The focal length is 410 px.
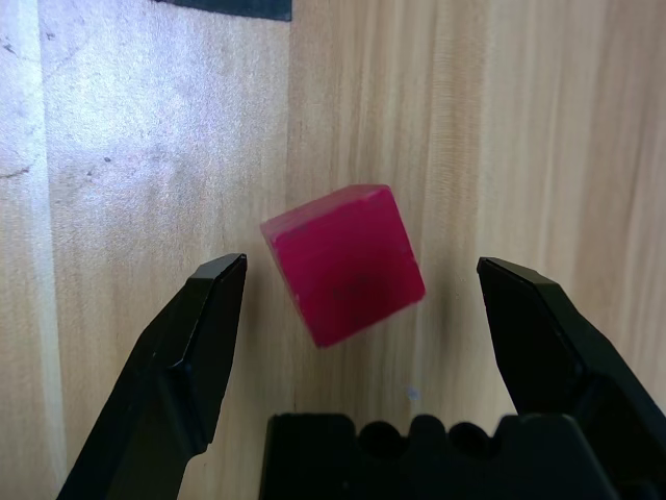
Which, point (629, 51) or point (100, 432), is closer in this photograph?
point (100, 432)

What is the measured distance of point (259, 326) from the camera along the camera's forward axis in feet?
0.497

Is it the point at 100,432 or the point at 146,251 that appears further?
the point at 146,251

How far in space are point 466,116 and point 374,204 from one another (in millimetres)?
77

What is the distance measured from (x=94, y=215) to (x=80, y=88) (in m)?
0.041

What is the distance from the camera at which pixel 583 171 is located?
0.589 feet

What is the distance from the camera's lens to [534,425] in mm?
61

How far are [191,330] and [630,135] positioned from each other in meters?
0.203

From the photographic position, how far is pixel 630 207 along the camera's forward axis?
18.8 cm

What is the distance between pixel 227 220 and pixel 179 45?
0.061 meters

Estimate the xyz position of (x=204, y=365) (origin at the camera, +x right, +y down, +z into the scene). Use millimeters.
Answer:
(-27, 25, 89)

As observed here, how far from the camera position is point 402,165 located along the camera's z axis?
0.159 metres

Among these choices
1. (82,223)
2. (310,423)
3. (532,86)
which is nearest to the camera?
(310,423)

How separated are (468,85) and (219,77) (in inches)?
3.78

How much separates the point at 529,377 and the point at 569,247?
0.109 meters

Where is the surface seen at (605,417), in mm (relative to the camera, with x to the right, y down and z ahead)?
(53, 32, 77)

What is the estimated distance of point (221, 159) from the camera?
0.144 m

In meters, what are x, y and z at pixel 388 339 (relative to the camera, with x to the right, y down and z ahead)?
(0.025, 0.036, 0.164)

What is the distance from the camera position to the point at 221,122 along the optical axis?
14.3 centimetres

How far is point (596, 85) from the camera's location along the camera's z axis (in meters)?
0.176

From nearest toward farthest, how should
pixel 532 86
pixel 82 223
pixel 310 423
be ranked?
pixel 310 423 < pixel 82 223 < pixel 532 86

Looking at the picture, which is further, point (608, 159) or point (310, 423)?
point (608, 159)

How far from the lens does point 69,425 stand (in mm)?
139
